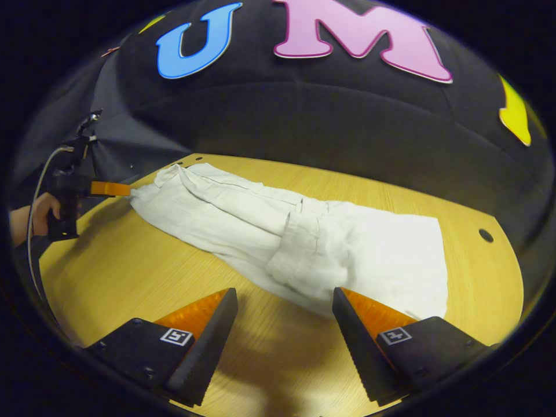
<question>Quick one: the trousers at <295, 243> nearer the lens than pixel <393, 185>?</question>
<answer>yep</answer>
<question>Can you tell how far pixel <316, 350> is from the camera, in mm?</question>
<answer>about 127mm</answer>
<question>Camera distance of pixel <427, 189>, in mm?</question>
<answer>about 368mm</answer>
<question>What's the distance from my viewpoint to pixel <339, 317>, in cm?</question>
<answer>about 11.1cm</answer>
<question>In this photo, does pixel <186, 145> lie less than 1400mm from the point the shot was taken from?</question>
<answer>yep</answer>
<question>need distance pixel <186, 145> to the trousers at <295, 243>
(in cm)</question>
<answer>about 59.9cm</answer>
